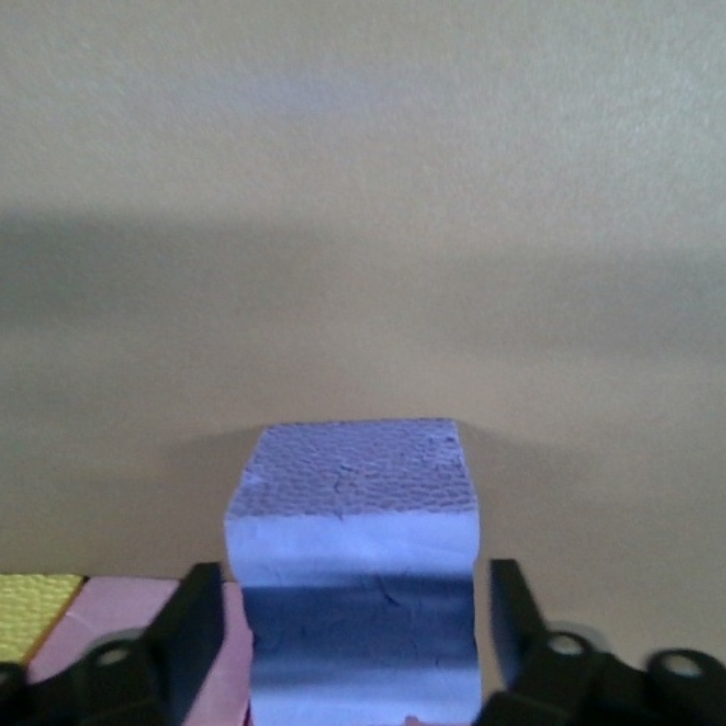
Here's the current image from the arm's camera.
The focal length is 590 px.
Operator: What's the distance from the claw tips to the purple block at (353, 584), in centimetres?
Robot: About 3.2 cm.
